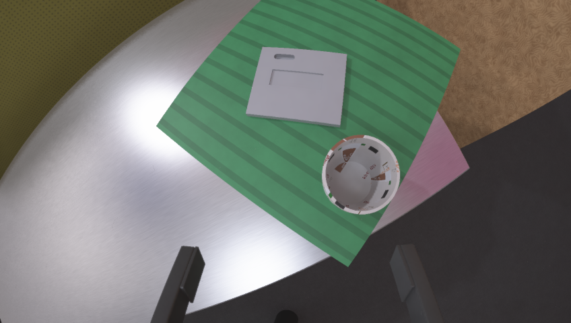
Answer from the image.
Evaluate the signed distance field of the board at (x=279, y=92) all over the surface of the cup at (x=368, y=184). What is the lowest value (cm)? 4.7
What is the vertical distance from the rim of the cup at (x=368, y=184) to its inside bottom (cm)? 8.5
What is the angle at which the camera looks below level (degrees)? 77
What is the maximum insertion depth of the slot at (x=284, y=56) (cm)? 0.9
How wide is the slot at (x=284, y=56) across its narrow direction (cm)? 1.1
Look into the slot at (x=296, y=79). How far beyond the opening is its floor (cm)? 0.3
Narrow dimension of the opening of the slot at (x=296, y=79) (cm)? 2.9
